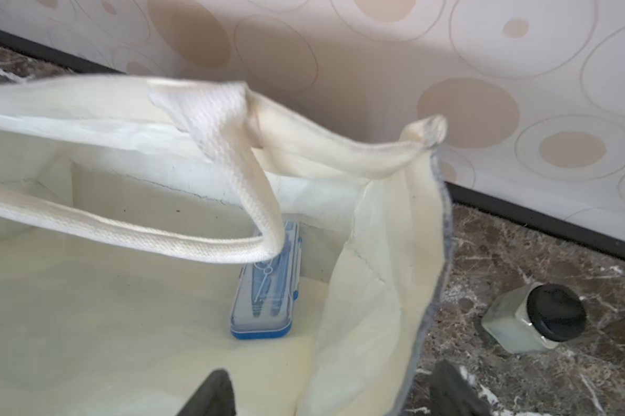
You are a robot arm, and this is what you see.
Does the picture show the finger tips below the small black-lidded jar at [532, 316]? Yes.
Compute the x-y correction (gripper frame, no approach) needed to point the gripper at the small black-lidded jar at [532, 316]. 168 millimetres to the right and 139 millimetres down.
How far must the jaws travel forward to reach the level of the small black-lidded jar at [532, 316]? Around 157 millimetres.
